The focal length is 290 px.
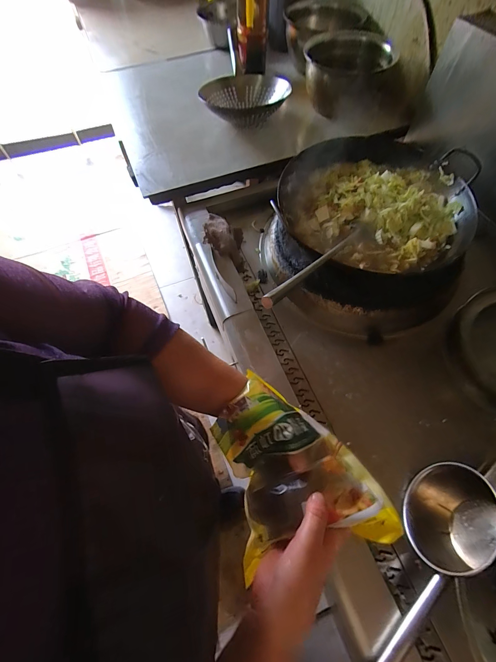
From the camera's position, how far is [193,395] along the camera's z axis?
0.371 metres

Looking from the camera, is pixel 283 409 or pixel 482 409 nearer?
pixel 283 409

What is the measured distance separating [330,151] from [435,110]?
431 millimetres

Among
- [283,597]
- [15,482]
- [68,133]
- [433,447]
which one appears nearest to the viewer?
[15,482]

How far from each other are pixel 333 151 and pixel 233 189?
1.031ft

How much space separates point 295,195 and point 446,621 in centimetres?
89.2

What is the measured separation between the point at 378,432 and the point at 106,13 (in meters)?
1.805

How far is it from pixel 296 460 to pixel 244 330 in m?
0.374

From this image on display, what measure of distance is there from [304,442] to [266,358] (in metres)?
0.298

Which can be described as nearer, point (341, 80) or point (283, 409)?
point (283, 409)

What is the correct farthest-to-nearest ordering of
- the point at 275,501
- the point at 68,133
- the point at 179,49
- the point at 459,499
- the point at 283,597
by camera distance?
the point at 68,133
the point at 179,49
the point at 459,499
the point at 275,501
the point at 283,597

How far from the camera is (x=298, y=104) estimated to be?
3.461 feet

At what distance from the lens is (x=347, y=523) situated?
0.319 metres

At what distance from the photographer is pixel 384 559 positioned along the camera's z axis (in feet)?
1.651

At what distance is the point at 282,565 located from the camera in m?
0.283

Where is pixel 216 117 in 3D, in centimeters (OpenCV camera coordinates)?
(-9.7, -66.7, 91.0)

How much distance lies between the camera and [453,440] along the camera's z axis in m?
0.589

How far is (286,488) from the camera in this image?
13.66 inches

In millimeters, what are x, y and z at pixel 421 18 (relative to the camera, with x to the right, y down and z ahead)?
(528, -950, 887)

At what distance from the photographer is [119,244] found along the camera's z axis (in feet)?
5.554

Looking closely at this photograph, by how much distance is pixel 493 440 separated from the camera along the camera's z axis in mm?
586

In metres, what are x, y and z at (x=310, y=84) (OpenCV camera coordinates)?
(0.201, -0.792, 0.935)

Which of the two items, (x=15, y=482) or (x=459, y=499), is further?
(x=459, y=499)
